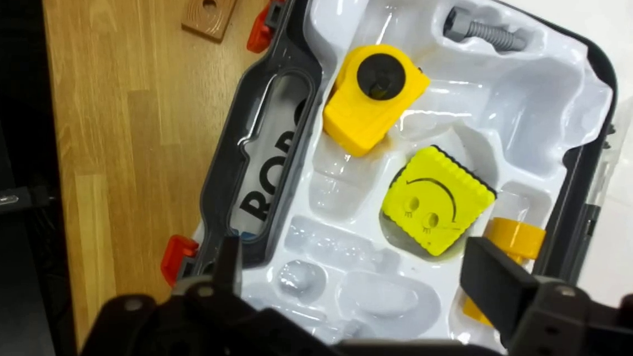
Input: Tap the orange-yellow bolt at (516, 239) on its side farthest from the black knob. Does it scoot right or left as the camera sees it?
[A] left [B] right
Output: A
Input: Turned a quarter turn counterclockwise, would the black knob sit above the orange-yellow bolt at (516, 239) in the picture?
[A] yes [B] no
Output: B
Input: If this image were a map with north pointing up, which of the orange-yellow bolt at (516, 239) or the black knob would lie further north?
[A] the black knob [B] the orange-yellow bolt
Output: A
